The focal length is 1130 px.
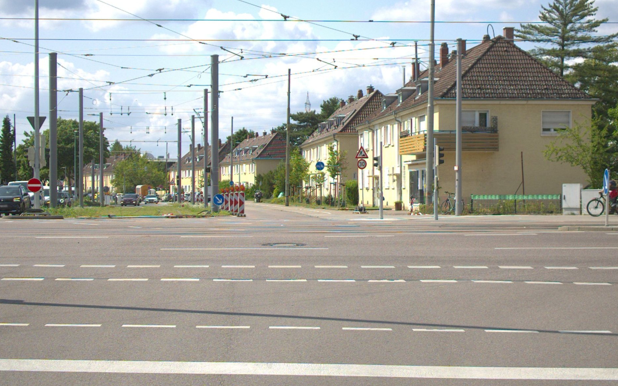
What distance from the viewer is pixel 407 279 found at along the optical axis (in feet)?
51.2

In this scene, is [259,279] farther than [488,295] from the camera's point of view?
Yes

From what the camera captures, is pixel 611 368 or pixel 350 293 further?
pixel 350 293

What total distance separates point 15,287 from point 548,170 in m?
52.2

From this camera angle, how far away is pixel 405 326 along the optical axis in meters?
11.4

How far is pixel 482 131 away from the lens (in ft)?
204

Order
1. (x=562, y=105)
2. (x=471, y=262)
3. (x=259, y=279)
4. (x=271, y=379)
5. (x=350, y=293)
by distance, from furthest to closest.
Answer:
(x=562, y=105) → (x=471, y=262) → (x=259, y=279) → (x=350, y=293) → (x=271, y=379)

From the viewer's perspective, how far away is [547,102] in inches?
2493

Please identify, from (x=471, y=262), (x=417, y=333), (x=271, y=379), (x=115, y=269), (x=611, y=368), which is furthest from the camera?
(x=471, y=262)

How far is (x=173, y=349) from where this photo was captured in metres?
9.62

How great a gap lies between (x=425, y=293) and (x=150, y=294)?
340 centimetres

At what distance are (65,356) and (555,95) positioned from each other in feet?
187

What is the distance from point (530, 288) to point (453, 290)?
113cm

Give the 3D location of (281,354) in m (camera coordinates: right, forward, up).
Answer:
(-0.23, 9.62, -1.37)

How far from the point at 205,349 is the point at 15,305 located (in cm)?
364

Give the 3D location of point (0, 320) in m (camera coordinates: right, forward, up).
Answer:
(-3.10, 11.31, -1.27)

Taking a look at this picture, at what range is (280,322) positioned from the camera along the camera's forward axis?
11545 mm

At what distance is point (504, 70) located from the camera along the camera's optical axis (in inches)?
2536

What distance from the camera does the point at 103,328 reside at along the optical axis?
10.9 m

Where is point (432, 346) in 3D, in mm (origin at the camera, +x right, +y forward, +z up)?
(1122, 10246, -1383)

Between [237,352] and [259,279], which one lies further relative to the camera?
[259,279]

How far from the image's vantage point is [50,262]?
58.1 ft

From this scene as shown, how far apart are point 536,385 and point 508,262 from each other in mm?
9687
